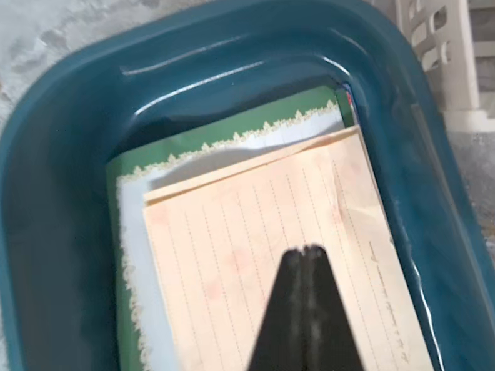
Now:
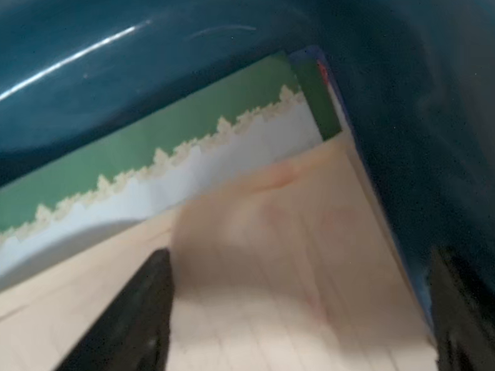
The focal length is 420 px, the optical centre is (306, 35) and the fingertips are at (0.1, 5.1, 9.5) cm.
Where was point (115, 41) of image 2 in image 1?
[245, 69]
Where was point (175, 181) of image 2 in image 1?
[272, 138]
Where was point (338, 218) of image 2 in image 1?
[351, 167]
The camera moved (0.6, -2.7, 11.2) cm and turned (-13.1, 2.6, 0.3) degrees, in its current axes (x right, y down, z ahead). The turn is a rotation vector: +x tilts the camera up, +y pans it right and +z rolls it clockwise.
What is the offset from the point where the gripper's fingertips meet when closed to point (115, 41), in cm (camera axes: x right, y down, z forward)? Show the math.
Match in image 1: (245, 69)
Lens distortion: small
Corrected for the turn = (245, 69) rotated by (13.1, -2.6, -0.3) degrees = (225, -27)
Shift in x = 225 - 115 = 110 px
Pixels from centre = 225 - 306 = -81 px
Depth = (focal length * move right - pixels from centre * move ahead) / shift = (420 * 0.6 - (-81) * 11.2) / 110 = (252 - (-907.2)) / 110 = 1159.2 / 110 = 10.5 cm
Right of the camera = (x - centre x) * depth / focal length = (115 - 306) * 10.5 / 420 = -4.8 cm
Down from the camera = (y - centre y) * depth / focal length = (41 - 35) * 10.5 / 420 = 0.1 cm
Offset = (right, down, depth) - fingertips = (-4.8, 0.1, 10.5) - (0.1, 5.1, 9.5) = (-4.9, -5.0, 1.0) cm
Is that point where the fingertips would close? no
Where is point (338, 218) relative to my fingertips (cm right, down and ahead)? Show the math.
Match in image 1: (351, 167)
Lens distortion: small
Corrected for the turn = (351, 167) rotated by (13.1, -2.6, -0.3) degrees = (331, 66)
Shift in y = 66 - 218 = -152 px
Pixels from centre = 66 - 35 = 31 px
Depth = (focal length * move down - pixels from centre * move ahead) / shift = (420 * (-2.7) - 31 * 11.2) / (-152) = (-1134 - 347.2) / (-152) = -1481.2 / (-152) = 9.7 cm
Right of the camera ≈ 0.7 cm
Down from the camera ≈ 4.0 cm
Offset = (right, down, depth) - fingertips = (0.7, 4.0, 9.7) - (0.1, 5.1, 9.5) = (0.6, -1.1, 0.2) cm
Is that point where the fingertips would close? maybe
